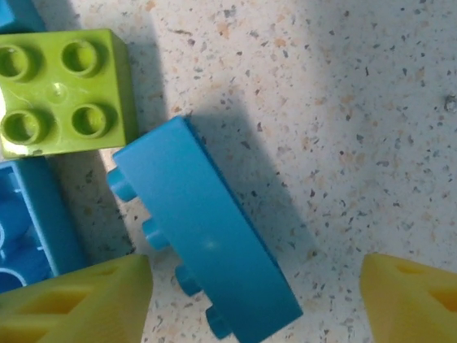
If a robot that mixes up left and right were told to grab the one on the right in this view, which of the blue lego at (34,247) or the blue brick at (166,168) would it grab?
the blue lego

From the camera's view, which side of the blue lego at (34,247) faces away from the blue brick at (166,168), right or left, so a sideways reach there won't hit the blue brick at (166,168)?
left

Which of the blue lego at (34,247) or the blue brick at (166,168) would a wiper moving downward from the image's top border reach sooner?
the blue brick

